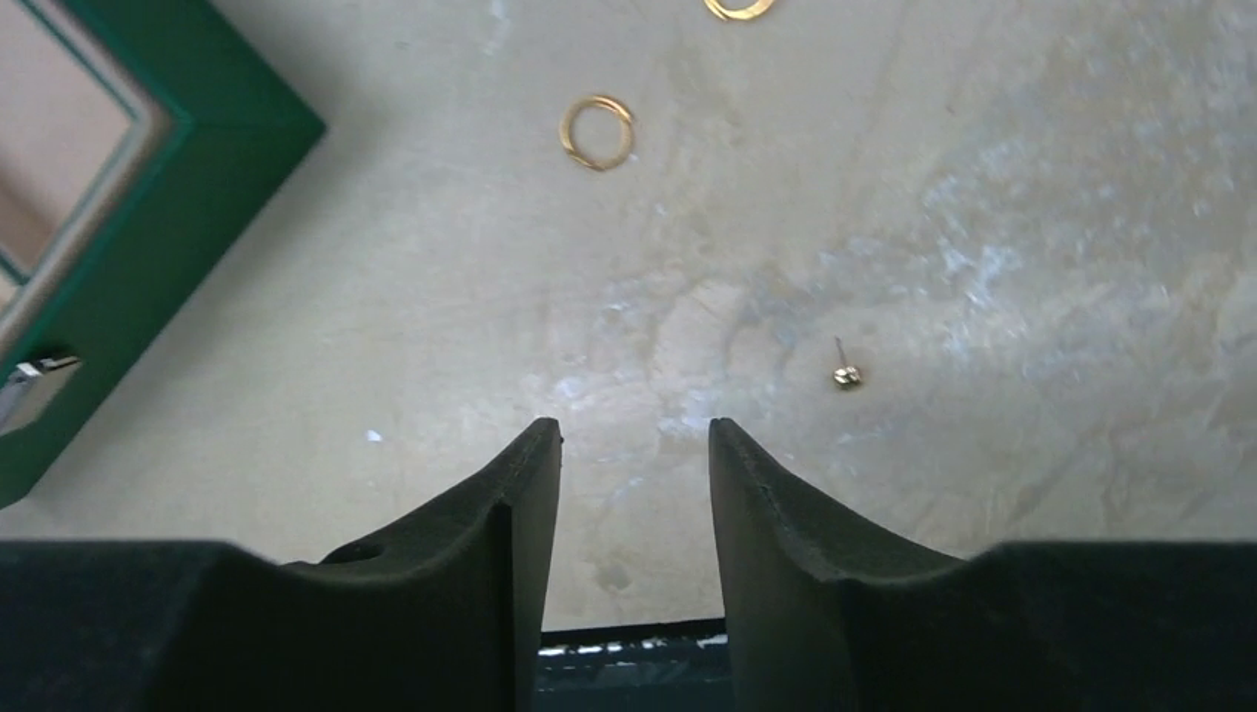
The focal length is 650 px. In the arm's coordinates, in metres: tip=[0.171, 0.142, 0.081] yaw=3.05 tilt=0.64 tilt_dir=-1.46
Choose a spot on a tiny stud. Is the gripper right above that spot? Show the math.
Tiny stud: pixel (848, 378)
Where the gripper would land: (669, 352)
Gap right in the picture ≈ 0.061 m
Gap up in the picture ≈ -0.007 m
Picture right, in the arm's axes = (cos(yaw), sin(yaw)) = (cos(3.05), sin(3.05)) = (-0.996, 0.091)
Picture up, in the arm's axes = (-sin(yaw), cos(yaw)) = (-0.091, -0.996)
Move = gap right · picture right + gap up · picture up = 0.061 · (-0.996, 0.091) + (-0.007) · (-0.091, -0.996) = (-0.060, 0.013) m
Goal = tip + move = (0.171, 0.142) + (-0.060, 0.013) = (0.111, 0.155) m
Length of the move = √((-0.060)² + 0.013²) = 0.061 m
Lined up (within 0.02 m)? 0.061 ≥ 0.02, so no
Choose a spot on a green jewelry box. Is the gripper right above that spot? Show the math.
Green jewelry box: pixel (159, 132)
Where the gripper would land: (669, 352)
Gap right in the picture ≈ -0.120 m
Gap up in the picture ≈ 0.068 m
Picture right, in the arm's axes = (cos(yaw), sin(yaw)) = (cos(3.05), sin(3.05)) = (-0.996, 0.091)
Picture up, in the arm's axes = (-sin(yaw), cos(yaw)) = (-0.091, -0.996)
Move = gap right · picture right + gap up · picture up = -0.120 · (-0.996, 0.091) + 0.068 · (-0.091, -0.996) = (0.113, -0.079) m
Goal = tip + move = (0.171, 0.142) + (0.113, -0.079) = (0.284, 0.063) m
Length of the move = √(0.113² + (-0.079)²) = 0.138 m
Lined up (within 0.02 m)? 0.138 ≥ 0.02, so no
